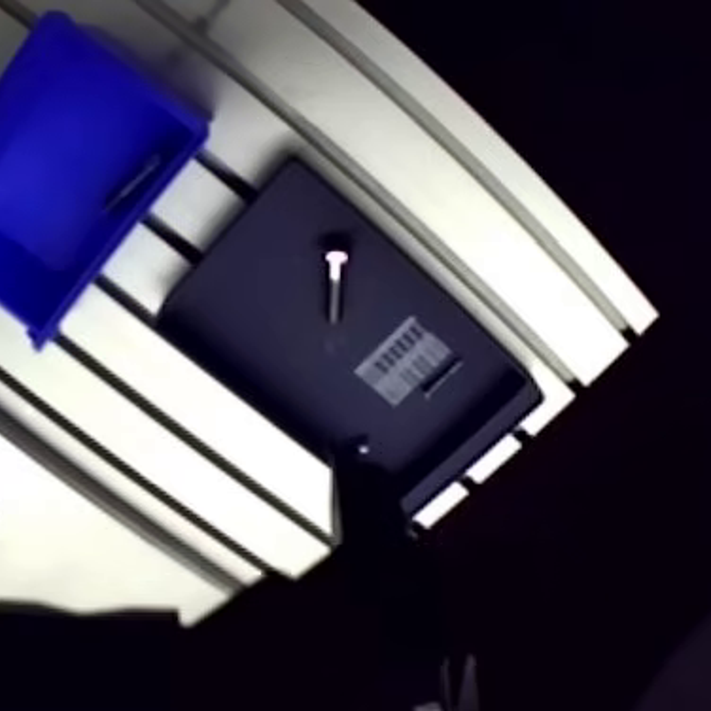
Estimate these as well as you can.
- Looking at this photo, what's the depth of the blue bin @ (82, 138) (cm)? Digits only.
= 40
- Teleop here, how wide is the white barcode label @ (403, 364) so I can set the jaws (cm)? Digits only.
= 5
- What is the depth value of the white barcode label @ (403, 364) (cm)? Digits only.
= 44
